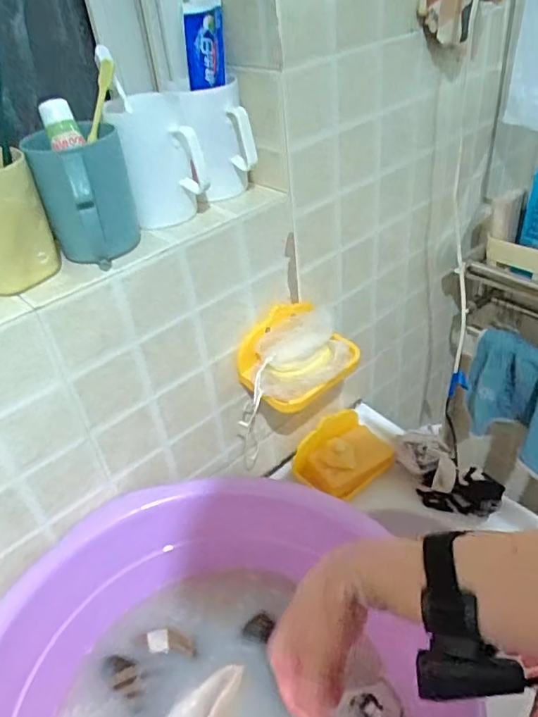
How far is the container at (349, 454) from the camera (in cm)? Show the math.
Edges: (358, 415), (296, 479)
Real span ≈ 12.7 cm
Span in the image = sqrt((358 - 296)^2 + (479 - 415)^2) = 89 px
Focal length ≈ 550 px
Distance from the camera = focal length * real span / span in the image = 550 * 12.7 / 89 = 78.5 cm
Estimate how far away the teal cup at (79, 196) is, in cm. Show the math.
Edges: (43, 130), (95, 264)
Real span ≈ 13.2 cm
Span in the image = sqrt((95 - 43)^2 + (264 - 130)^2) = 144 px
Distance from the camera = focal length * real span / span in the image = 550 * 13.2 / 144 = 50.4 cm
